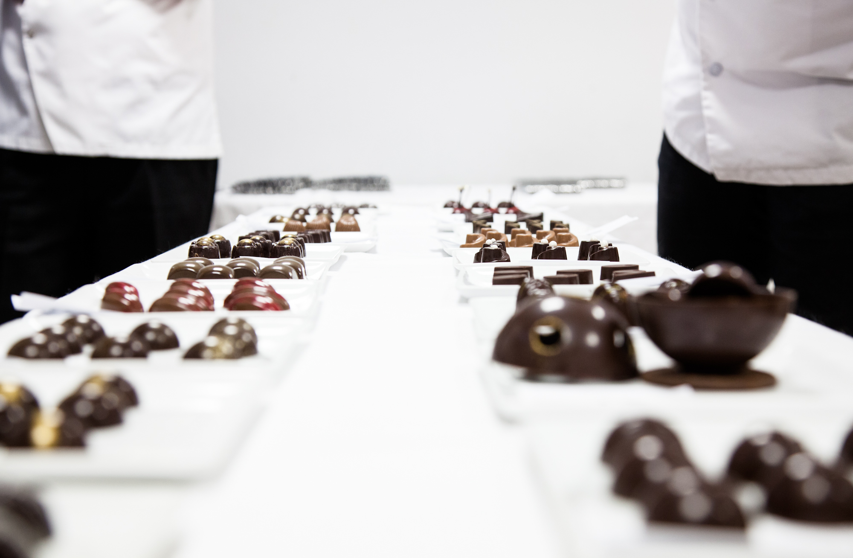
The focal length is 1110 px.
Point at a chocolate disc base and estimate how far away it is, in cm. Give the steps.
Position in the image: (709, 379)
Edge pixels: (639, 376), (774, 381)
Size in pixels = √((774 - 639)² + (381 - 376)²) = 135 px
True size ≈ 8.0 cm
Distance = focal length × true size / size in pixels = 1110 × 8.0 / 135 = 65.8 cm
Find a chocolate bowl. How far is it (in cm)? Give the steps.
Position in the image: (713, 336)
Edge pixels: (650, 338), (778, 331)
Size in pixels = √((778 - 650)² + (338 - 331)²) = 128 px
True size ≈ 7.5 cm
Distance = focal length × true size / size in pixels = 1110 × 7.5 / 128 = 65.0 cm
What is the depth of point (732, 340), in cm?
65.1
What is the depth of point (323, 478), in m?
0.557
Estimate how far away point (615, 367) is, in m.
0.655
